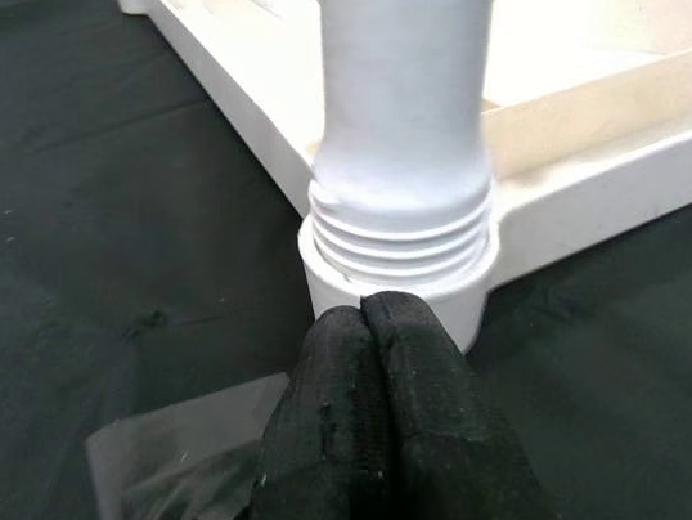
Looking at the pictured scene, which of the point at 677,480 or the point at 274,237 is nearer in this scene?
the point at 677,480

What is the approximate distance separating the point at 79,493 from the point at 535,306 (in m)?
0.16

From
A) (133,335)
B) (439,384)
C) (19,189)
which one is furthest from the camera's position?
(19,189)

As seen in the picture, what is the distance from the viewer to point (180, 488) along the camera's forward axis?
0.482ft

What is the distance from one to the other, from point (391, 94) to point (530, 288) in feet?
0.36

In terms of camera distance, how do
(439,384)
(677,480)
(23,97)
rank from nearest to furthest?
1. (439,384)
2. (677,480)
3. (23,97)

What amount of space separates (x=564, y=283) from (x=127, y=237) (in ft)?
0.61

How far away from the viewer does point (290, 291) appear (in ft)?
0.67

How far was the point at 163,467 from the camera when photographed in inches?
5.96

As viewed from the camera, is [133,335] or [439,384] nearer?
[439,384]

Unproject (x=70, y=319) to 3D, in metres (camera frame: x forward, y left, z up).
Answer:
(0.198, 0.106, -0.023)

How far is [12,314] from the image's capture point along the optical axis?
0.662ft

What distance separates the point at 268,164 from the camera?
0.788 ft

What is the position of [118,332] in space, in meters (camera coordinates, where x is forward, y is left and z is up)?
(0.192, 0.085, -0.027)

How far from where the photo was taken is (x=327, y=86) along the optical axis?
0.13 m

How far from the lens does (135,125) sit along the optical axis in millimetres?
319

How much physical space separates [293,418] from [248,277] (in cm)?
15.3

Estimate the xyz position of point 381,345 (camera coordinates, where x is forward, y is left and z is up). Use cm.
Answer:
(7.7, -0.5, -1.3)

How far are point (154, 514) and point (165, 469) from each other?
0.51 inches

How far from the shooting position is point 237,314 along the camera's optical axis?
0.643ft

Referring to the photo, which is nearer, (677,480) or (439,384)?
(439,384)

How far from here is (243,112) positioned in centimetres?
25.2

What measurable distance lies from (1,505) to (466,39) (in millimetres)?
173
